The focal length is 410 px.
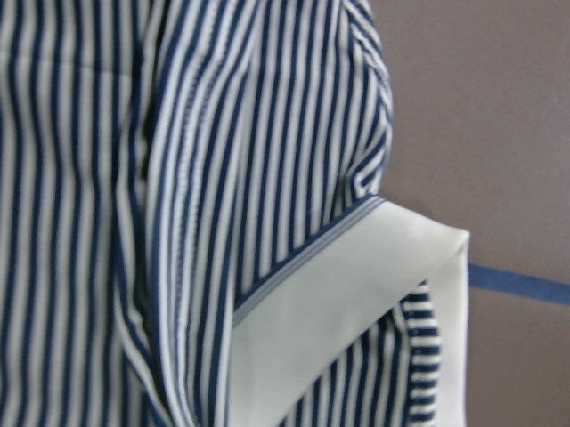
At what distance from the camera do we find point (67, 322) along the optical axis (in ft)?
0.457

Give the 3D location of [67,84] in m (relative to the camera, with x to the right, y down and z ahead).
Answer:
(-0.075, -0.044, 0.141)

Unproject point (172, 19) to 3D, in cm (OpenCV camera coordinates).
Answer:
(-4.1, -7.0, 15.0)

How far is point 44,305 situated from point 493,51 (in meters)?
0.213

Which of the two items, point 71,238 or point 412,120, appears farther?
point 412,120

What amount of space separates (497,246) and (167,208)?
0.144 metres

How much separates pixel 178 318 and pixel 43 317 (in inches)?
1.74

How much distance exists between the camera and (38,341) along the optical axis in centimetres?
13.7

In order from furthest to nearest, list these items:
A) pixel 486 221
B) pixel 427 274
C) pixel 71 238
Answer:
1. pixel 486 221
2. pixel 427 274
3. pixel 71 238

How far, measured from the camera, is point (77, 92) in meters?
0.142

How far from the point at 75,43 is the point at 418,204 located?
146mm

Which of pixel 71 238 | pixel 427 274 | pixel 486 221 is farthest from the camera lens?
pixel 486 221

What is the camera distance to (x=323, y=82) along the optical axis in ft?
0.537

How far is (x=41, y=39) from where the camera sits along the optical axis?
0.140 m

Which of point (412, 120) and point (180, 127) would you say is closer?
point (180, 127)

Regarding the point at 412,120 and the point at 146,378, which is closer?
the point at 146,378

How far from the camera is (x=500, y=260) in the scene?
0.186 meters

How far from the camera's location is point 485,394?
0.181 meters

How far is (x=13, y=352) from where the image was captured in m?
0.135

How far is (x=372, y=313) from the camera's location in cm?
15.9

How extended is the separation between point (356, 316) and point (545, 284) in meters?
0.100

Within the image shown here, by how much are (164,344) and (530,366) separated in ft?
0.534

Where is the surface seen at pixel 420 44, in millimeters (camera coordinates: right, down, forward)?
(59, -74, 181)
